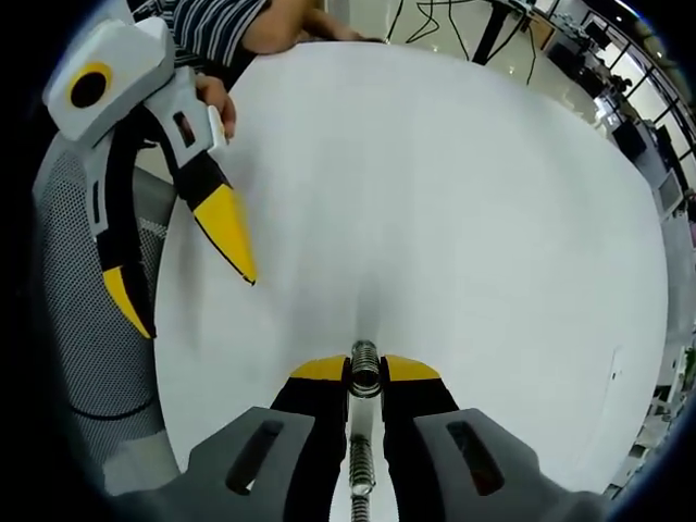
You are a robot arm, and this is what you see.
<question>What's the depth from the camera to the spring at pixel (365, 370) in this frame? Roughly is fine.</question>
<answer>approximately 102 mm</answer>
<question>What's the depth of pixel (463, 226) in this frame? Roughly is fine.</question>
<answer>approximately 172 mm</answer>
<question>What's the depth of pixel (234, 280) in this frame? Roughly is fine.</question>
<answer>approximately 162 mm</answer>
